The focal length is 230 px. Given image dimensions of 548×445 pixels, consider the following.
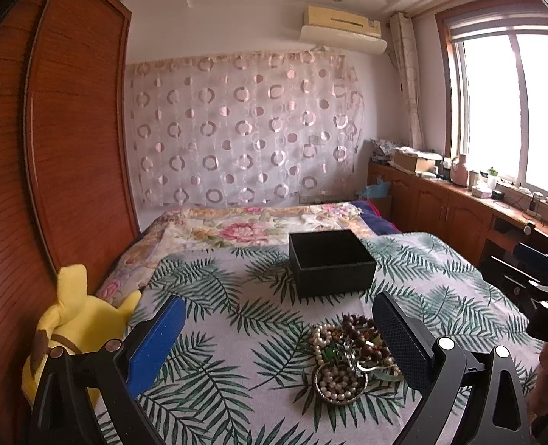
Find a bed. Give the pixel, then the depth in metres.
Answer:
[212, 351], 0.263 metres

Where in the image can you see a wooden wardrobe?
[72, 143]

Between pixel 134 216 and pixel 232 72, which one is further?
pixel 232 72

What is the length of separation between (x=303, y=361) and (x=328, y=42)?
250.0 centimetres

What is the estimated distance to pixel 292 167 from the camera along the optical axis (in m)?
2.233

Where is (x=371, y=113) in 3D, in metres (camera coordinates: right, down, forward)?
(1.015, -1.158, 2.111)

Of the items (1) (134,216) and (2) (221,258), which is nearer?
(2) (221,258)

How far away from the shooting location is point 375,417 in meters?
0.162

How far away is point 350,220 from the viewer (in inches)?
54.66

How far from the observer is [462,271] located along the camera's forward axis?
374 millimetres

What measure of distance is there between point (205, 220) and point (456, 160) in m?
1.918

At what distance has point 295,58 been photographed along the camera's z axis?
182.8cm

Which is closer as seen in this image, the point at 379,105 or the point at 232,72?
the point at 232,72

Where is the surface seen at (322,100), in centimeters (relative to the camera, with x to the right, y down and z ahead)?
(46.7, -119.3, 201.1)

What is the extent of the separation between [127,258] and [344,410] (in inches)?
40.90

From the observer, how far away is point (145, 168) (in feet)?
6.596

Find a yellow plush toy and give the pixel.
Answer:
(79, 321)

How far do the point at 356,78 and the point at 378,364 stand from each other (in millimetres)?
2501

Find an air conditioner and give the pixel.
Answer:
(342,22)

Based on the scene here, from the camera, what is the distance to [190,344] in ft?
0.894

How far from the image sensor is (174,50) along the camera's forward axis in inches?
64.78
